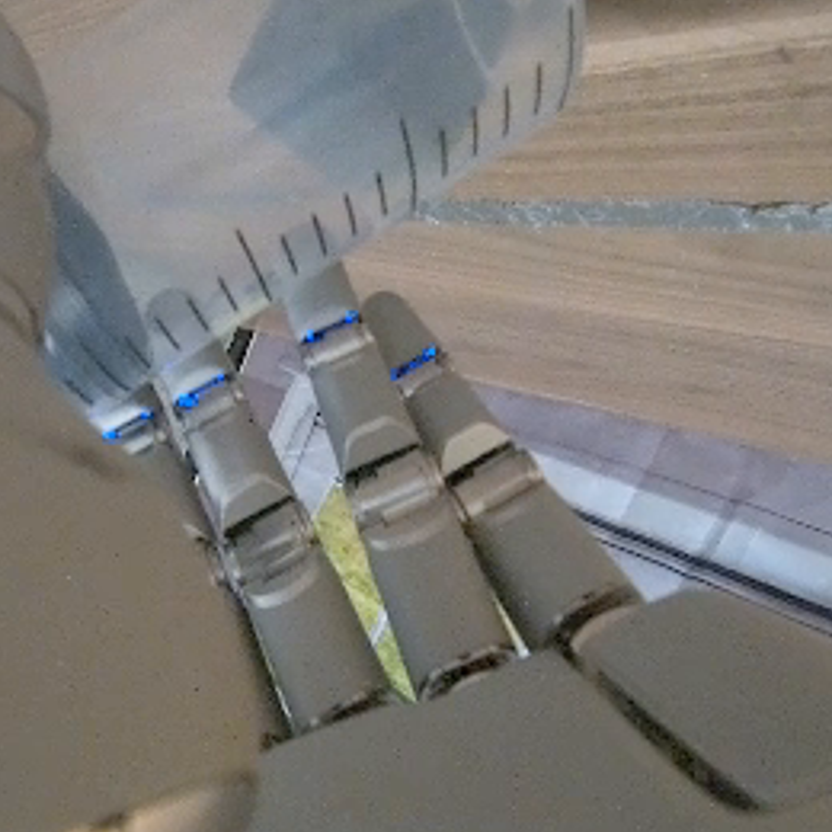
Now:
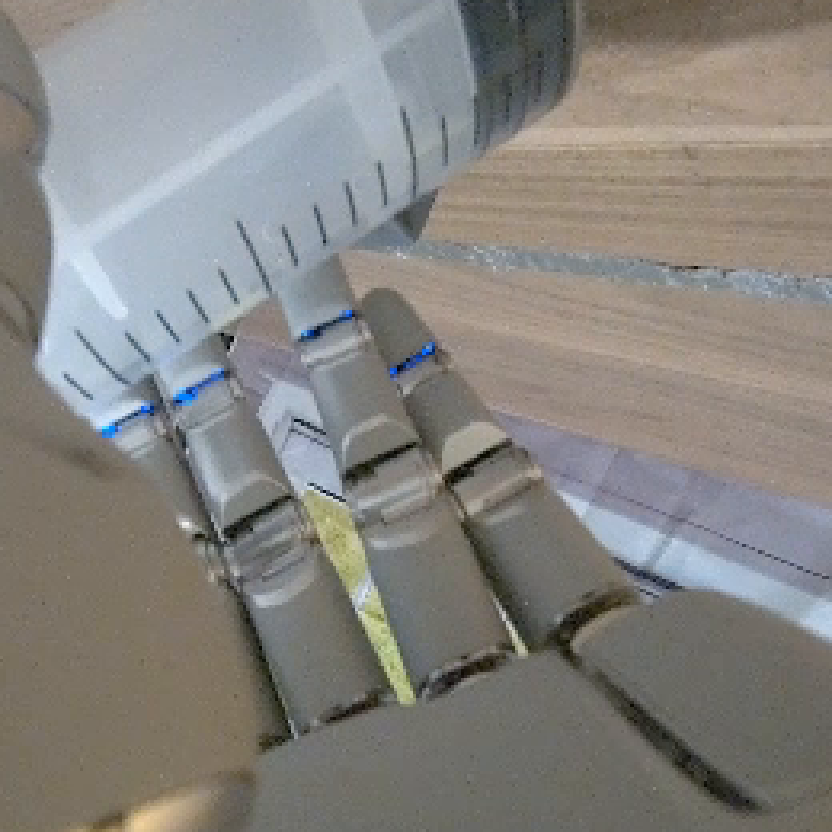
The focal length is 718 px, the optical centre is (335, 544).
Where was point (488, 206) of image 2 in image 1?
[533, 152]
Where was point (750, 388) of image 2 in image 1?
[829, 349]
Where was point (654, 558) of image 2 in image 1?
[711, 544]
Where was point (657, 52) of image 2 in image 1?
out of view
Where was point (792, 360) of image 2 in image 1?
out of view
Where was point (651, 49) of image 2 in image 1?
out of view
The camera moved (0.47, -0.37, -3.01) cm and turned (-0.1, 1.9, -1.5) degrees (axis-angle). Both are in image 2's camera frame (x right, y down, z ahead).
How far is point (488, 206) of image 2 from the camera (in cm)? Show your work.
In image 1: (533, 152)
Lens distortion: small, but non-square pixels can throw off triangulation
Depth by eye ~ 30.5 cm
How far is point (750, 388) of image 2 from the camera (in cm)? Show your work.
In image 1: (829, 349)
Lens distortion: small, but non-square pixels can throw off triangulation
Depth by eye ~ 34.8 cm
